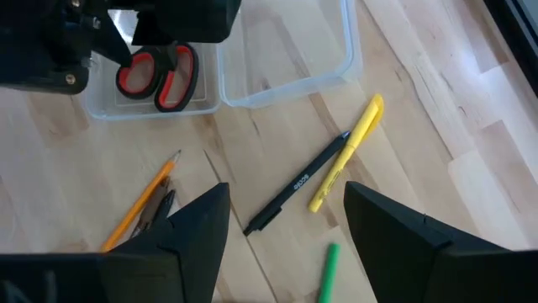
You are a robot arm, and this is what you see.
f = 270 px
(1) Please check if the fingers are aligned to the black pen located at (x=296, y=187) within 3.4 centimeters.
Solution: No.
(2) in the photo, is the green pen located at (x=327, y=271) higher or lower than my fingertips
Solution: The green pen located at (x=327, y=271) is lower in the photo.
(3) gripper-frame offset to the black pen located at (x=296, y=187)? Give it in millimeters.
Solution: The TCP reaches the black pen located at (x=296, y=187) after a tool-frame translation of 18 millimeters to the right, 71 millimeters down and 142 millimeters forward.
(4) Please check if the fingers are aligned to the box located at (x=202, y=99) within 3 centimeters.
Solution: No.
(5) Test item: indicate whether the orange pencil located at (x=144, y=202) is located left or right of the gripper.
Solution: The orange pencil located at (x=144, y=202)? left.
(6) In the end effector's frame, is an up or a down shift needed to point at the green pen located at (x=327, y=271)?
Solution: For pointing at the green pen located at (x=327, y=271), the required vertical shift in the gripper's frame is down.
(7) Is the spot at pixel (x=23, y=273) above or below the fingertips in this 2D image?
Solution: In the 2D image, the spot at pixel (x=23, y=273) is below the fingertips.
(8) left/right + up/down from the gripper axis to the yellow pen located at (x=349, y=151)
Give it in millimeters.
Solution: The in-plane displacement from the gripper axis to the yellow pen located at (x=349, y=151) amounts to 71 millimeters to the right and 40 millimeters down.
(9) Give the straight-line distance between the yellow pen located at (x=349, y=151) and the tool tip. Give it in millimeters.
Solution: The fingertips are 180 millimeters from the yellow pen located at (x=349, y=151).
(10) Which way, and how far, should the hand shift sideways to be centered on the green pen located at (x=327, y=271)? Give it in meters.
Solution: 0.048 meters to the right, roughly.
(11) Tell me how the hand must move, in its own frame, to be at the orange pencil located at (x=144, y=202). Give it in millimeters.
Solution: In the end effector's own frame, reaching the orange pencil located at (x=144, y=202) takes a move of 126 millimeters to the left, 78 millimeters down and 126 millimeters forward.
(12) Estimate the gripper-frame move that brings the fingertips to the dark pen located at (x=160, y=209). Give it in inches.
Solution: The hand-frame displacement from the fingertips to the dark pen located at (x=160, y=209) is 4.4 inches to the left, 3.3 inches down and 4.9 inches forward.
